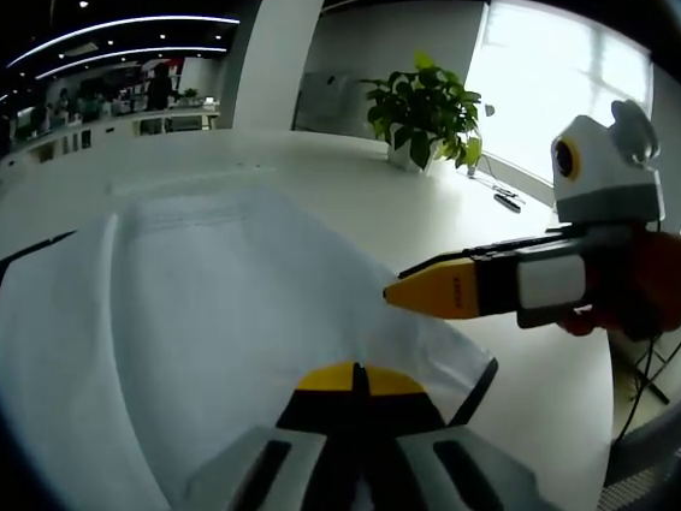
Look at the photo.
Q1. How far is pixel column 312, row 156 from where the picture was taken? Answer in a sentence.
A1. Looking through the camera, pixel column 312, row 156 is about 57.7 cm away.

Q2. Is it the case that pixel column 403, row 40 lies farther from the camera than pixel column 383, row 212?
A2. yes

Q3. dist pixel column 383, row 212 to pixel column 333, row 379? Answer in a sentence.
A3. The direct distance between pixel column 383, row 212 and pixel column 333, row 379 works out to 28.1 cm.

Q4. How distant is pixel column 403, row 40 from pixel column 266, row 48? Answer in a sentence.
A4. Pixel column 266, row 48 and pixel column 403, row 40 are 152.4 cm apart.

